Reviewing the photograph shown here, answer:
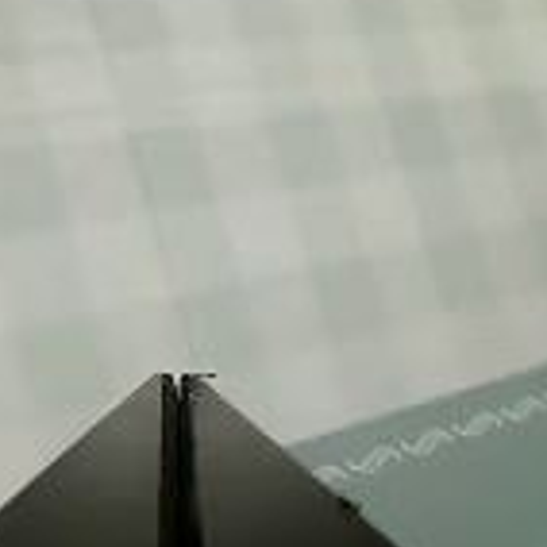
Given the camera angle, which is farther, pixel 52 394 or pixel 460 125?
pixel 460 125

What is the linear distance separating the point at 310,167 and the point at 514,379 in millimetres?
160

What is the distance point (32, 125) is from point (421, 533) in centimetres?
26.6

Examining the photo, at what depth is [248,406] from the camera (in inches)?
16.69

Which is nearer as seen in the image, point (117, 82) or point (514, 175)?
point (117, 82)

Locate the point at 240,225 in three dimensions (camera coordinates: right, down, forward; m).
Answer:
(-0.016, -0.023, 0.445)

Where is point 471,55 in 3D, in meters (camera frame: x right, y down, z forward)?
(0.115, -0.127, 0.550)

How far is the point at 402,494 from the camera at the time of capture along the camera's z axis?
45.5 centimetres

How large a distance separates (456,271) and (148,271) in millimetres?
179

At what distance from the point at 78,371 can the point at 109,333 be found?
0.022 meters

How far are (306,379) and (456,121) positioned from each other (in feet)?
0.605

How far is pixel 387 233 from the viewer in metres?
0.489

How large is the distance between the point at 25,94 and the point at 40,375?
0.126 m

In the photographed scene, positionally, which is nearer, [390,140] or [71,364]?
[71,364]

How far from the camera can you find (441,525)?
462mm

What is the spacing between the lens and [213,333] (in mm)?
424

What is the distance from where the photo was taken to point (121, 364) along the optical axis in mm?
398

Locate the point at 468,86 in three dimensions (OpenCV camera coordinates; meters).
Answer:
(0.111, -0.108, 0.543)

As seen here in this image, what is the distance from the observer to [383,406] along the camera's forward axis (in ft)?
1.514

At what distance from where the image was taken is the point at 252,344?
0.432 m

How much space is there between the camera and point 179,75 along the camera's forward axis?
0.447 m
